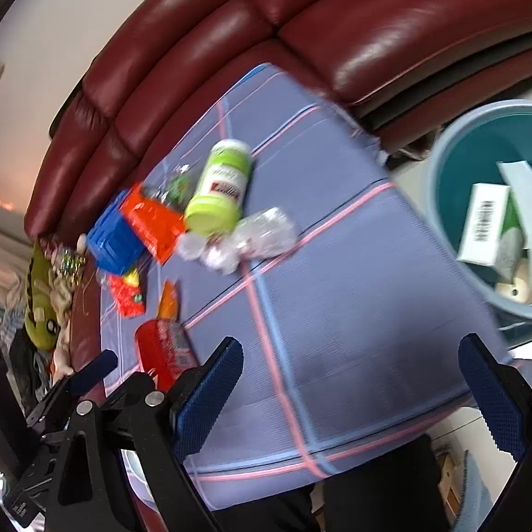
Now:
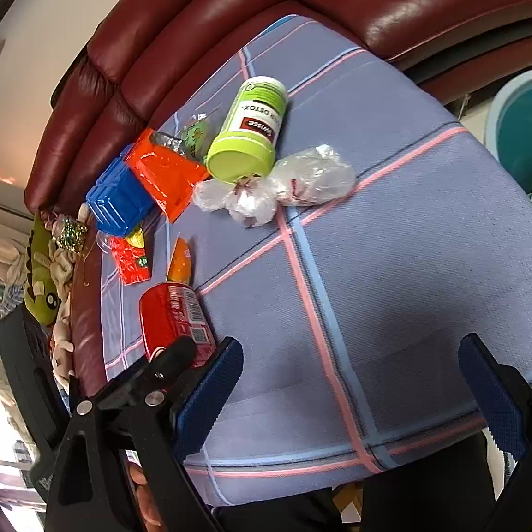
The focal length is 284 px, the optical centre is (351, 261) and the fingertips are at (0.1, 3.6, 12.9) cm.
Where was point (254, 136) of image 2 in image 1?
[220, 199]
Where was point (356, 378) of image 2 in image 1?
[300, 397]
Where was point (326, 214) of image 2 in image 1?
[278, 265]
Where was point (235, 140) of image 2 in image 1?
[205, 204]
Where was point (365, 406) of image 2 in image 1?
[307, 420]
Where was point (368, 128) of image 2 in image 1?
[313, 188]
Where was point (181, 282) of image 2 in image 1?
[169, 318]
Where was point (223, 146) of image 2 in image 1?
[195, 208]
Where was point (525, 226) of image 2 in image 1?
[435, 272]
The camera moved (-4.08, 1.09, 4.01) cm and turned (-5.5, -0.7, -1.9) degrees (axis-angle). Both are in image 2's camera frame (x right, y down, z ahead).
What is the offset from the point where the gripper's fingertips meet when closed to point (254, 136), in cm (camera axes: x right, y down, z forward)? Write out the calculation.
Same point in image 1: (220, 199)
Lens distortion: too large to triangulate
Depth ~ 19.4 cm
Right of the camera ~ -7.5 cm
Down from the camera ~ -9.6 cm
From the fingertips = (right, down, depth) - fingertips = (-7.5, -9.6, 19.4) - (0.1, 3.6, 12.9) = (-7.6, -13.2, 6.5) cm
If I closed now, would that point be between the fingertips? no
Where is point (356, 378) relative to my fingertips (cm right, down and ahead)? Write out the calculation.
Same point in image 1: (300, 397)
Lens distortion: too large to triangulate
Depth ~ 15.6 cm
Right of the camera ~ 0.3 cm
Down from the camera ~ 6.8 cm
From the fingertips = (right, down, depth) - fingertips = (0.3, 6.8, 15.6) - (0.1, 3.6, 12.9) = (0.2, 3.2, 2.7) cm
If I closed now, would that point be between the fingertips? no
